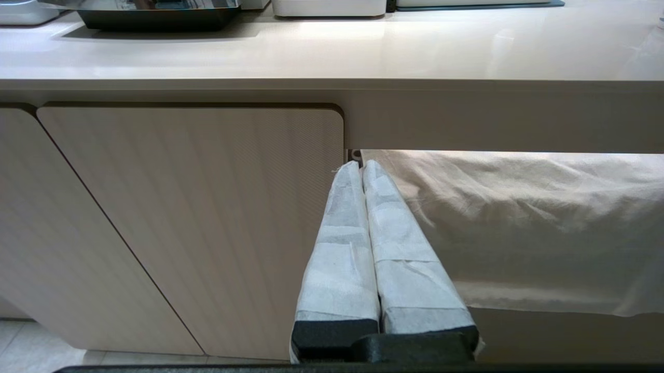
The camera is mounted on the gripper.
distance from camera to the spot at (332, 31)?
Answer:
Looks like 0.51 m.
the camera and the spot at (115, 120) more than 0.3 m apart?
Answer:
Yes.
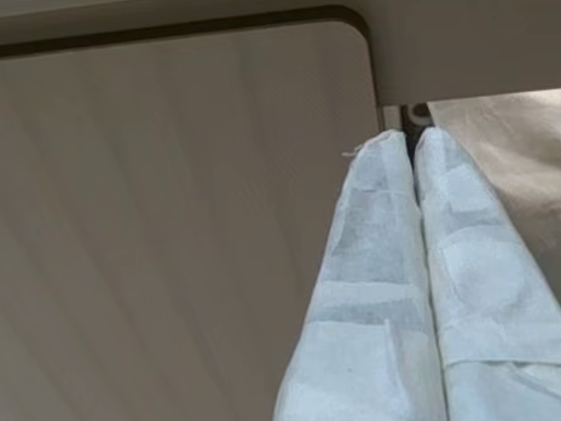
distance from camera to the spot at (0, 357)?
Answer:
Looks like 0.64 m.
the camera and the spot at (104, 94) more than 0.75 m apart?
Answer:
No.
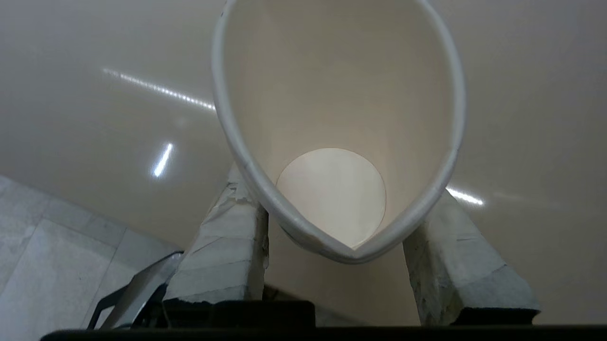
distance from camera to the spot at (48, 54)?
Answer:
Looks like 0.34 m.
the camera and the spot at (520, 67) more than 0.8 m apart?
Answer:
No.
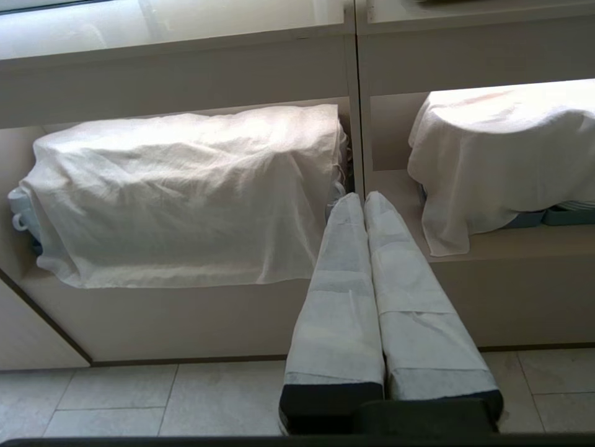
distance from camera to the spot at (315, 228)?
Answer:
Looks like 0.87 m.
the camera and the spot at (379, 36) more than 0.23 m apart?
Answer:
Yes.
